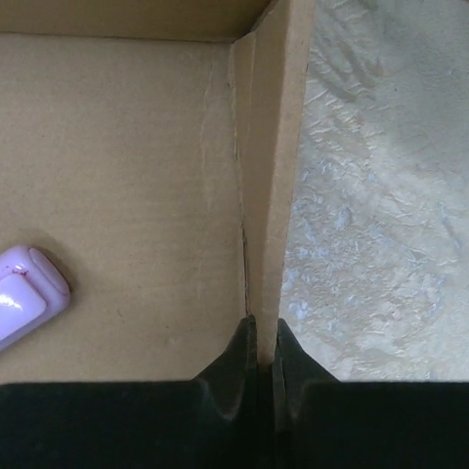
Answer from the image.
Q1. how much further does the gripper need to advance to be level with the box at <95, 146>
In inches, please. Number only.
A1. 1.1

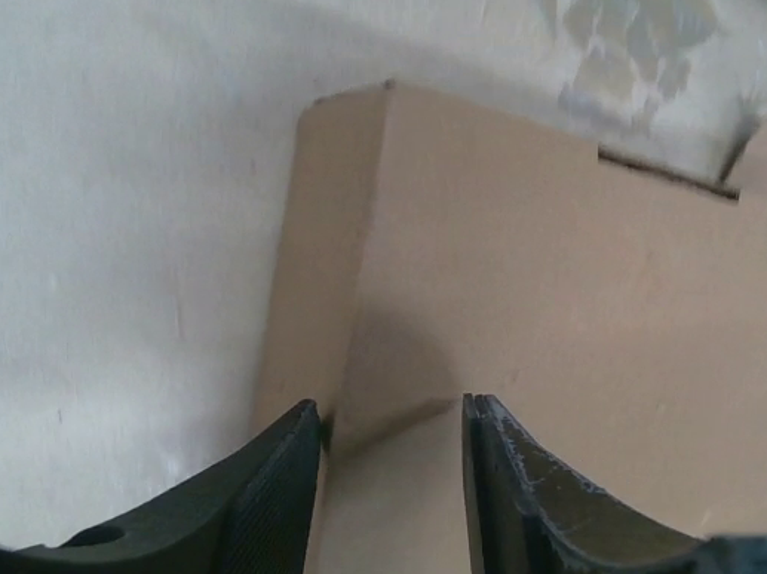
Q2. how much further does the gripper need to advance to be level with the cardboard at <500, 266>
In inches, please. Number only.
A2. 1.2

